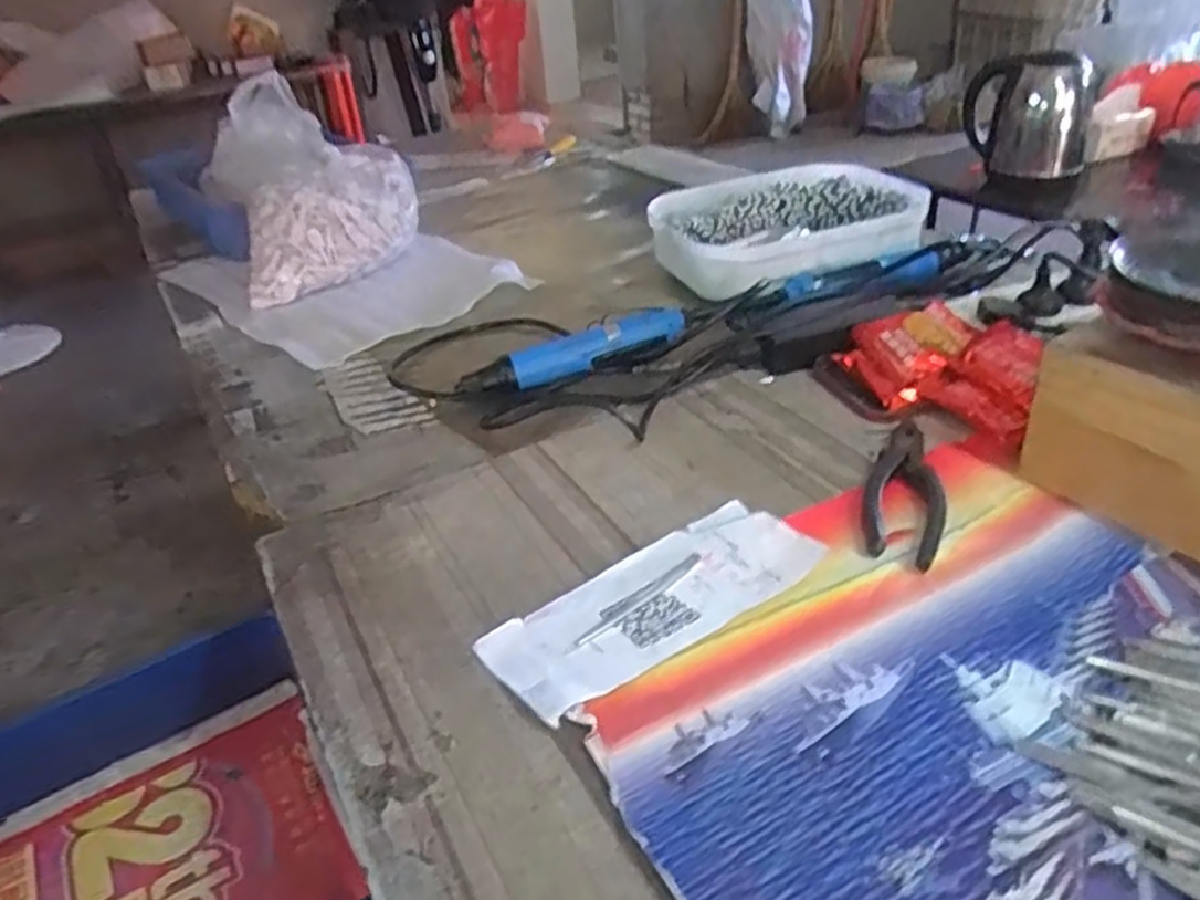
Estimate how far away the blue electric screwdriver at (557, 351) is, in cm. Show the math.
Edge pixels: (460, 390), (684, 313)
Actual size across the line of sight ≈ 20.9 cm
Size in the image = √((684 - 460)² + (390 - 313)²) = 237 px
Focal length ≈ 830 px
Depth = focal length · actual size / size in the image = 830 · 20.9 / 237 = 73.2 cm
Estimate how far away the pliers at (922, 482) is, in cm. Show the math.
Edge pixels: (914, 422), (871, 556)
Actual size across the line of sight ≈ 9.4 cm
Size in the image = √((914 - 871)² + (556 - 422)²) = 141 px
Depth = focal length · actual size / size in the image = 830 · 9.4 / 141 = 55.3 cm
